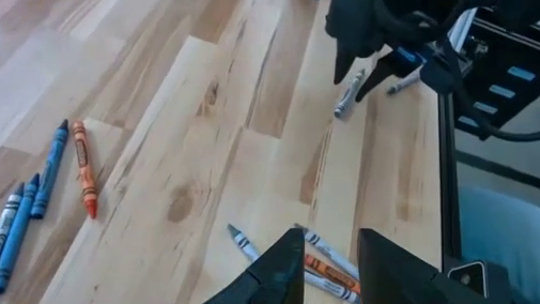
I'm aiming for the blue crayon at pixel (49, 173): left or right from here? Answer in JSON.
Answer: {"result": "left"}
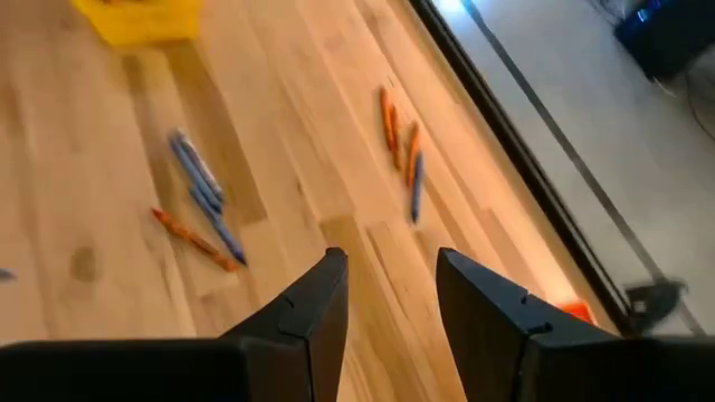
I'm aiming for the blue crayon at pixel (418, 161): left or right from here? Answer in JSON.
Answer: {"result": "right"}
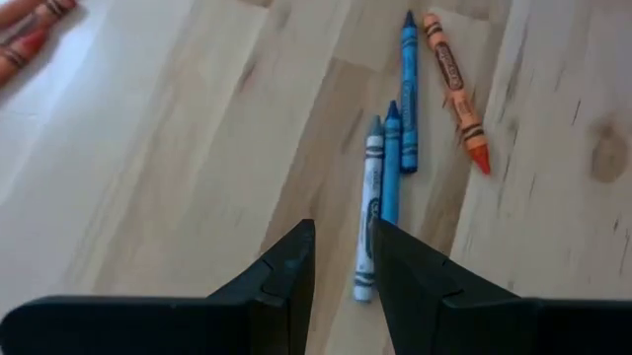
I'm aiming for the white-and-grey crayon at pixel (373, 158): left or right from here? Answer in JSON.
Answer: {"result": "right"}
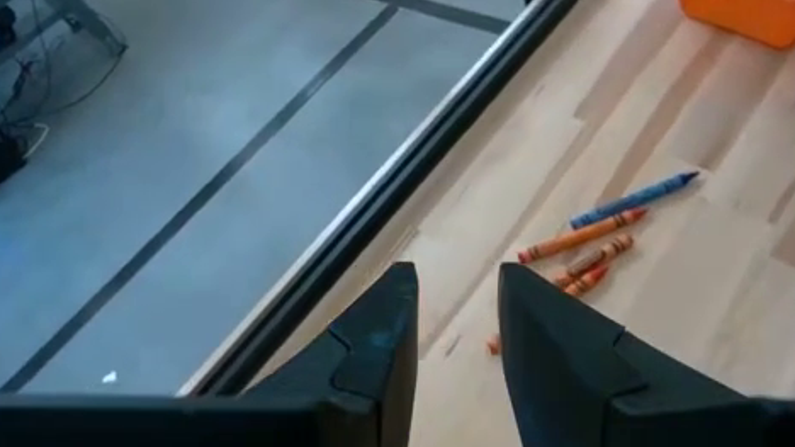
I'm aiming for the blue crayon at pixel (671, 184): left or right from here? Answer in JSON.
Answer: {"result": "right"}
